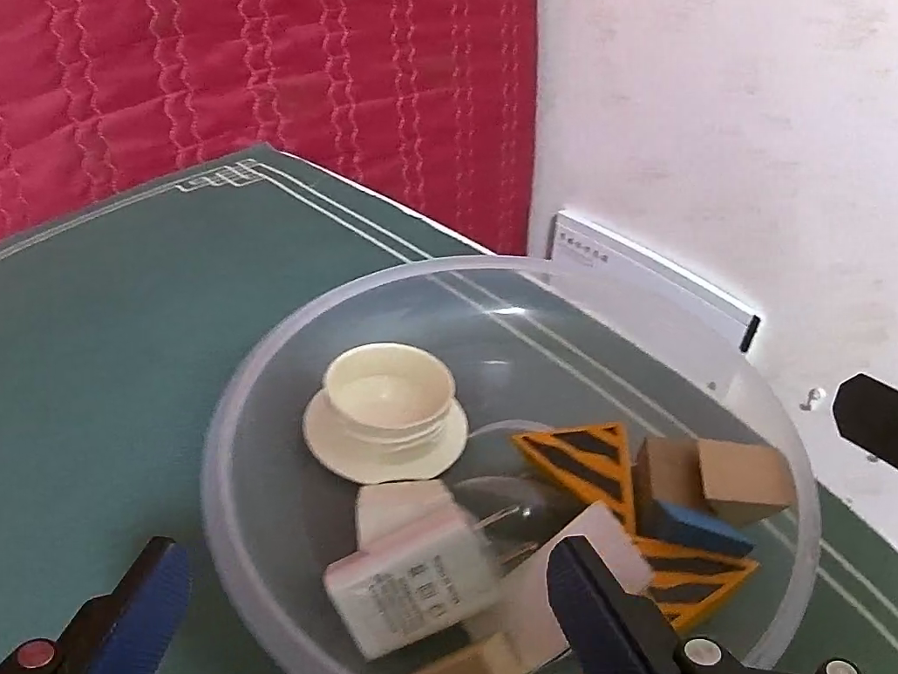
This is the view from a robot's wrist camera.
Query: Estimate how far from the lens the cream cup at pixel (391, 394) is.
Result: 20.5 centimetres
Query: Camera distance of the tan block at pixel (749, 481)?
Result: 16.0 centimetres
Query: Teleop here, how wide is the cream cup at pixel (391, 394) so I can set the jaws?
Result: 5.0 centimetres
